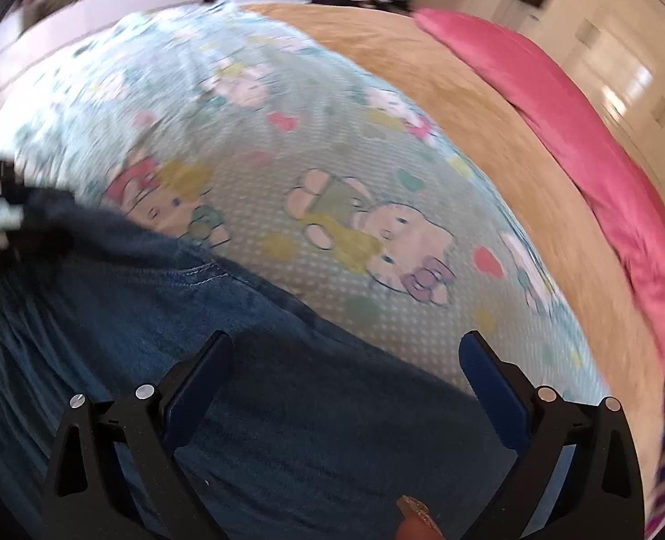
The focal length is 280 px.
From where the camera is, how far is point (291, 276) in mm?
161

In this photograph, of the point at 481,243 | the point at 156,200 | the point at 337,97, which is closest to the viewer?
the point at 156,200

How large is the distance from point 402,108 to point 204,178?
0.233 m

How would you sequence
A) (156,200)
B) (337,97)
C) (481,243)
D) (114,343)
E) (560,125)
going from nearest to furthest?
(114,343) → (156,200) → (481,243) → (337,97) → (560,125)

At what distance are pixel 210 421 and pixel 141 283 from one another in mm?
79

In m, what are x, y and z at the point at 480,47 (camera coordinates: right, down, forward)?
(0.420, -0.636, 0.513)

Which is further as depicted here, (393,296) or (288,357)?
(393,296)

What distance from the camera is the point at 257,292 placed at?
5.41 inches

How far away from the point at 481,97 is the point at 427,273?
478 millimetres

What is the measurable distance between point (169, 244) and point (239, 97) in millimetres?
180

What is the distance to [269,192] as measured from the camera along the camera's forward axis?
18.3 centimetres

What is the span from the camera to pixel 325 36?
1.174ft

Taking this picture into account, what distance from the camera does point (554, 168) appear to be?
0.375m

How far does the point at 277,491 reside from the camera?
0.330 feet

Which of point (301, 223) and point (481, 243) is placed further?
point (481, 243)

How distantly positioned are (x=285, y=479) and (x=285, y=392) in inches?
1.84

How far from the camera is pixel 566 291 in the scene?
0.724ft

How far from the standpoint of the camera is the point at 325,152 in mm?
214

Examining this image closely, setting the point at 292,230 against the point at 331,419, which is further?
the point at 292,230

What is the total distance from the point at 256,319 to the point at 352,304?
58mm

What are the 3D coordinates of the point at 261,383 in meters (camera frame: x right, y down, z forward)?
(-0.034, 0.055, 0.122)

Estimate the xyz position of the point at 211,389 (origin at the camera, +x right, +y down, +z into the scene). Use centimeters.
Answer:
(-4.4, 4.4, 8.8)

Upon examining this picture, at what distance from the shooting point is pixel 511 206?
256 mm
